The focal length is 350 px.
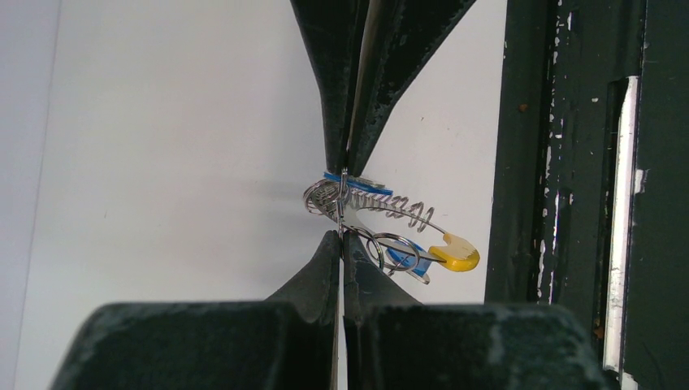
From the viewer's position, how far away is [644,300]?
261mm

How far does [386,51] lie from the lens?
78 mm

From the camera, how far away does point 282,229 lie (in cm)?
39.3

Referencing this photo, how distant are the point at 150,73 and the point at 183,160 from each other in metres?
0.15

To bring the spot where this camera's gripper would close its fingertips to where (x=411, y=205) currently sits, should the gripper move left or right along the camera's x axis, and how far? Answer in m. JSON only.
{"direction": "right", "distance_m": 0.064}

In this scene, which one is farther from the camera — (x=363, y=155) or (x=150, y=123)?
(x=150, y=123)

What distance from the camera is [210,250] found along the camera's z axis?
0.43 m

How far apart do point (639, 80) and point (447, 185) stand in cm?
16.7

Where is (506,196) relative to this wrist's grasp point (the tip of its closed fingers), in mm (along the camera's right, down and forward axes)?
(144, -19, 162)

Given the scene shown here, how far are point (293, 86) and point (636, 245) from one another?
352 mm

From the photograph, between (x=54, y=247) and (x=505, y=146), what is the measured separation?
667 millimetres

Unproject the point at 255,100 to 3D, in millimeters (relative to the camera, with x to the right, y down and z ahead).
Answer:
(-110, -117, 419)

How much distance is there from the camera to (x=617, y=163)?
0.27 metres

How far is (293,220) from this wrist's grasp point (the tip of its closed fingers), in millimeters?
246

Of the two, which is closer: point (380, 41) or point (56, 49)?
point (380, 41)

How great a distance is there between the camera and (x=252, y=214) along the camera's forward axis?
410mm

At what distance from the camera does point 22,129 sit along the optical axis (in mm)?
556

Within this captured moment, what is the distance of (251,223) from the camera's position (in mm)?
410

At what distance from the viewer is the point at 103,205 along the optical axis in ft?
1.69

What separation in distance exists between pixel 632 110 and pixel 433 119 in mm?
155

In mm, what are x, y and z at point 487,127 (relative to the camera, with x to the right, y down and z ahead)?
(126, -64, 315)

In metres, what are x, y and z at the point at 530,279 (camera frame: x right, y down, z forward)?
(0.157, 0.069, 0.299)

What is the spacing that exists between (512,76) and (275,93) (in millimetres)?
251

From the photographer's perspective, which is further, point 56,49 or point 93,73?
point 56,49

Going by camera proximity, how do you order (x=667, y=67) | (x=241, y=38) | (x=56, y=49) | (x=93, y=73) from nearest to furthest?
(x=667, y=67)
(x=241, y=38)
(x=93, y=73)
(x=56, y=49)

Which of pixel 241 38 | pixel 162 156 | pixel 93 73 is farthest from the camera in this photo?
pixel 93 73

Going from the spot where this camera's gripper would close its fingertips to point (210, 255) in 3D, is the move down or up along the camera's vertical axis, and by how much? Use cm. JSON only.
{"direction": "down", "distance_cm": 5.4}
